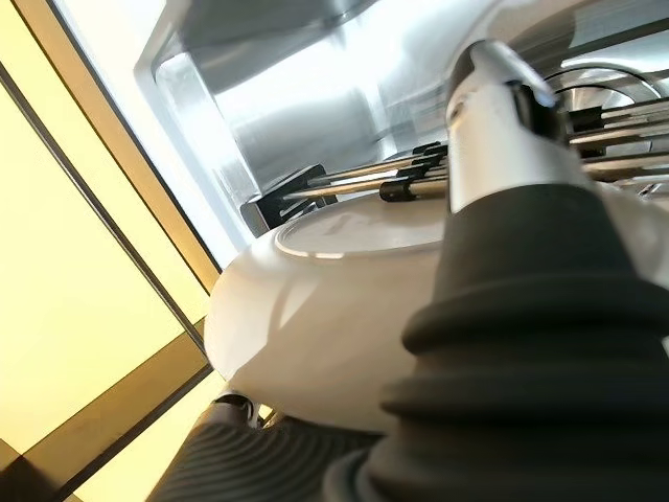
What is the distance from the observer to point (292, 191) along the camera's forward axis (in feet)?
0.973

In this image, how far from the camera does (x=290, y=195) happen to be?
11.39 inches

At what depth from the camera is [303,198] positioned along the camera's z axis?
0.279 m
